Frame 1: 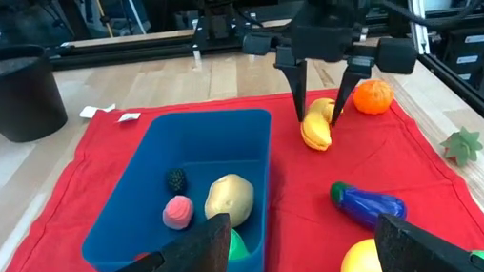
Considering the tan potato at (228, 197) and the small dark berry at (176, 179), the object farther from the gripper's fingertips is the small dark berry.
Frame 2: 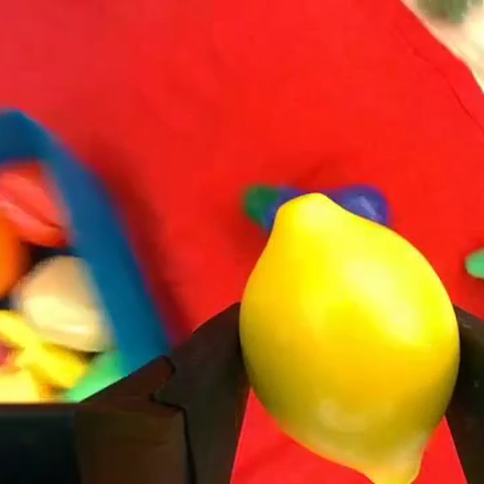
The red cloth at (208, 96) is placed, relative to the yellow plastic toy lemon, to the left in this shot.
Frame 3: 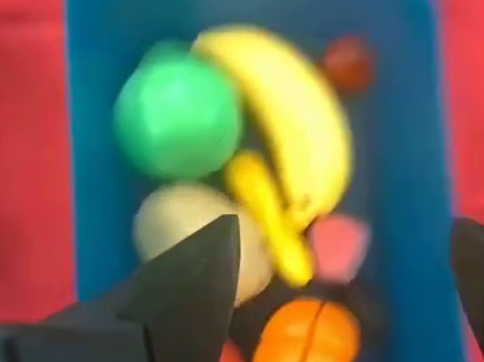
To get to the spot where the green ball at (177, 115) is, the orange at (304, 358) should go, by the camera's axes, 5 cm to the left, 9 cm up and 0 cm back.
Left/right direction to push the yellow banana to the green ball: left.
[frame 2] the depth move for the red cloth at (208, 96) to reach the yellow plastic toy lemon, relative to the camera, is closer
